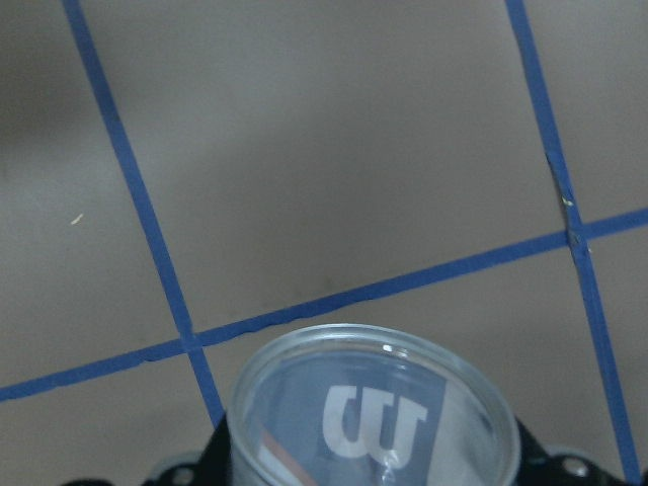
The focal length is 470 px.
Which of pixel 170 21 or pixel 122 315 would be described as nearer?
pixel 170 21

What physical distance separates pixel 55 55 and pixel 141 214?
0.10 meters

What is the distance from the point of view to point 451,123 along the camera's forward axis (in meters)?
0.27

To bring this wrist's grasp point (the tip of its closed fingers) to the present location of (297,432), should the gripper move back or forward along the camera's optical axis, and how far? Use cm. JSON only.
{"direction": "back", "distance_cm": 3.5}

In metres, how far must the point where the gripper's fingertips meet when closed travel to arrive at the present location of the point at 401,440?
0.03

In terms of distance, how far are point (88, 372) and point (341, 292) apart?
164 millimetres

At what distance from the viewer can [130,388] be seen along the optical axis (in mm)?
291

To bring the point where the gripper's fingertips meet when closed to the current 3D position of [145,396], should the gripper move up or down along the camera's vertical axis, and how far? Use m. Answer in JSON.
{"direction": "down", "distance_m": 0.036}

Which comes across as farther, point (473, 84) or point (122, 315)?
point (122, 315)

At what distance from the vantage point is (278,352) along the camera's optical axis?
19.1 cm

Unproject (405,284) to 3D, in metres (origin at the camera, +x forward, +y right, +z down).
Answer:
(0.280, 0.048, 0.023)

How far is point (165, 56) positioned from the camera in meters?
0.27

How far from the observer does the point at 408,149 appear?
10.65 inches

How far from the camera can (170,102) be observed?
270 millimetres

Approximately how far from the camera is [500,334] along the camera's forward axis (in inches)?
11.11

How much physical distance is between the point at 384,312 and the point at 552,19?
190 mm

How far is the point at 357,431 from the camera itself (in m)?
0.18

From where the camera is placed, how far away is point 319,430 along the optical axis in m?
0.17

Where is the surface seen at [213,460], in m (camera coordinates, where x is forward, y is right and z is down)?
(0.116, -0.028, 0.053)

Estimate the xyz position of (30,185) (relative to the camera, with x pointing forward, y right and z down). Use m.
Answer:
(0.277, -0.174, -0.035)

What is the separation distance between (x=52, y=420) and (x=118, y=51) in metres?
0.23

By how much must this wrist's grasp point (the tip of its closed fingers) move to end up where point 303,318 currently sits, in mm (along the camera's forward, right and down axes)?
(123, -25, -13)

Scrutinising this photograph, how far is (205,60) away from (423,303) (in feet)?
0.62

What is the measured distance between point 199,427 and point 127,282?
101mm
